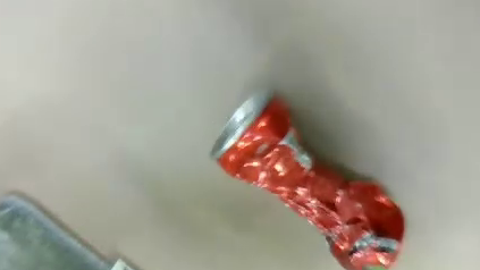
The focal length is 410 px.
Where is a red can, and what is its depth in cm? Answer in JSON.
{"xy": [259, 150], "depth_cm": 20.5}
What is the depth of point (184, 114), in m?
0.248
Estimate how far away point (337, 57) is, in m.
0.236
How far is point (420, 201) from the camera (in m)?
0.264
